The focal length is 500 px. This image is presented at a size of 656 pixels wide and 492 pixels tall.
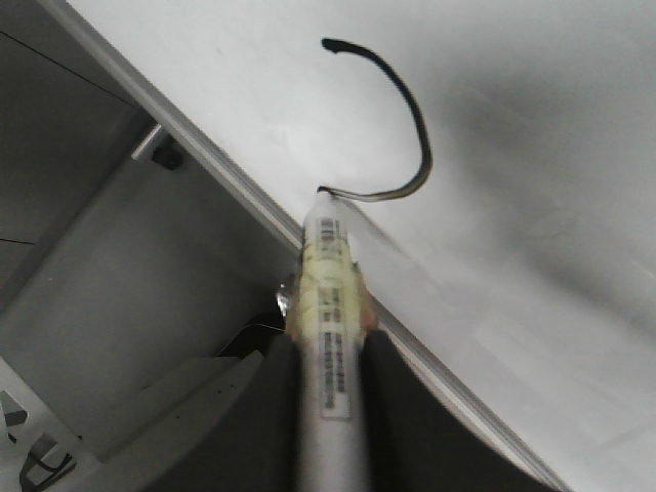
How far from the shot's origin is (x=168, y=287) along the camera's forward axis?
1.206 metres

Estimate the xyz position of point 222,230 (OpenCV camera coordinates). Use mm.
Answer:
(-258, -12, 1185)

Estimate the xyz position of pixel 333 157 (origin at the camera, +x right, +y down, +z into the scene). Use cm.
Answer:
(0.0, -2.5, 16.0)

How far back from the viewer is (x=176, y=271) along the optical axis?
120.6 cm

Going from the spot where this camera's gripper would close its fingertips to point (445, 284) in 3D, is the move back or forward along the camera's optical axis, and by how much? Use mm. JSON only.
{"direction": "forward", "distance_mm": 39}

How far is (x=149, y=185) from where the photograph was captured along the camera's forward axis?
1.250 meters

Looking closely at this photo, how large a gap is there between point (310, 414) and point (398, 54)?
80 millimetres

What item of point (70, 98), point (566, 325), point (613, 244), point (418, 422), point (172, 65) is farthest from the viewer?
point (70, 98)

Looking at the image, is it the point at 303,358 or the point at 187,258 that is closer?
the point at 303,358

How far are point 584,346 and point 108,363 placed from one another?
50.16 inches

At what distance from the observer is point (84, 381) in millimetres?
1218

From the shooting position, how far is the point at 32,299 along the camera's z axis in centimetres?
128.2

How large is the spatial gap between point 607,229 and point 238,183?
160 mm

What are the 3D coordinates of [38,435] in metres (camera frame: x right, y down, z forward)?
(-0.292, 0.199, 0.503)

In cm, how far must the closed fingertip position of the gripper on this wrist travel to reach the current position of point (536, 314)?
5.6

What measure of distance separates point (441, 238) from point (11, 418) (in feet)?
1.617

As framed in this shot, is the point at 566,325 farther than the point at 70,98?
No

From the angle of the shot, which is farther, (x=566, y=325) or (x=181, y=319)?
(x=181, y=319)

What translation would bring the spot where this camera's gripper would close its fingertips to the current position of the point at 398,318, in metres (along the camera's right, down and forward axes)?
(0.025, 0.000, 0.078)

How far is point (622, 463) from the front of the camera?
0.143m

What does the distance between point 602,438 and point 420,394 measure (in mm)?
90

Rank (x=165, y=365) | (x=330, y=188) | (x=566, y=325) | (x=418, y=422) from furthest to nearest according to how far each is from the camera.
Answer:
(x=165, y=365) > (x=330, y=188) > (x=566, y=325) > (x=418, y=422)

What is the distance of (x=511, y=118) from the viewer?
103 millimetres

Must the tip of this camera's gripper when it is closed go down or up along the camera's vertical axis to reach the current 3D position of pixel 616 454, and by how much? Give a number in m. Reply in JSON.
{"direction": "down", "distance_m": 0.030}

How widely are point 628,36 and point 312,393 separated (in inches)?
3.14

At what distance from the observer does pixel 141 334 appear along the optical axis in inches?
47.51

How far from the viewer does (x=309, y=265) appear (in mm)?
127
